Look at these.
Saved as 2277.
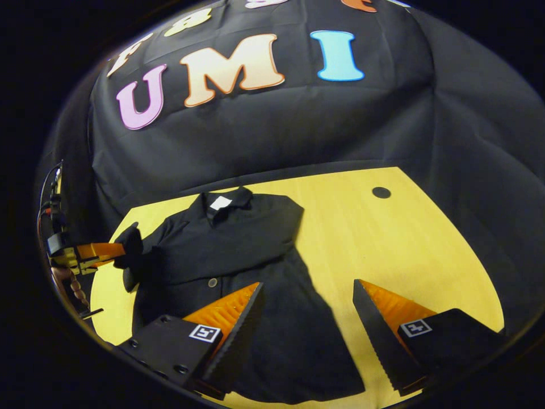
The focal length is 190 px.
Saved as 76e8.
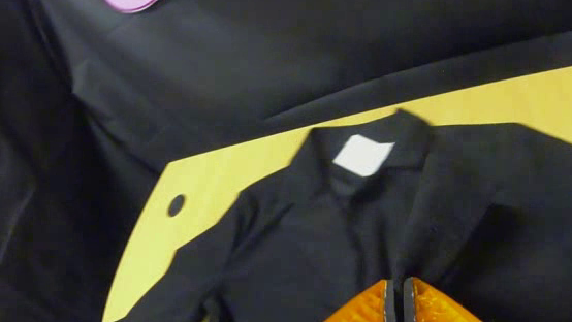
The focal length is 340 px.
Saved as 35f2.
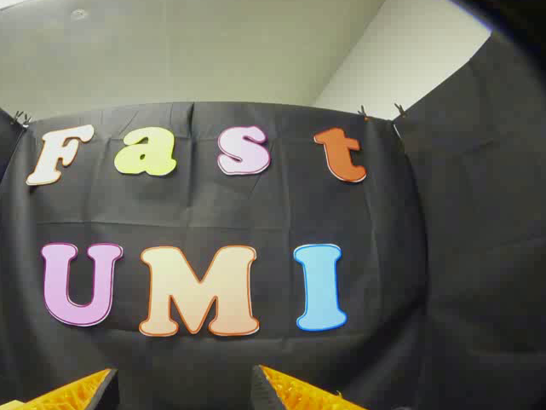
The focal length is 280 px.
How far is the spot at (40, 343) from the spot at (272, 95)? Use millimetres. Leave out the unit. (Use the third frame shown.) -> 2233
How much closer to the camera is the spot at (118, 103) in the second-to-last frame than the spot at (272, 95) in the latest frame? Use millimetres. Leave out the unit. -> 1223
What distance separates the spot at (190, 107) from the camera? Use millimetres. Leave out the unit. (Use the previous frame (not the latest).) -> 787
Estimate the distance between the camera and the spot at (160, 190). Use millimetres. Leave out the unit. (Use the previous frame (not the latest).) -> 732
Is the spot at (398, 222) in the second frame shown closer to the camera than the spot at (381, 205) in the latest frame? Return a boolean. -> True
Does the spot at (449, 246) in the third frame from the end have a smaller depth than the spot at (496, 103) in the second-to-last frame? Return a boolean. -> True
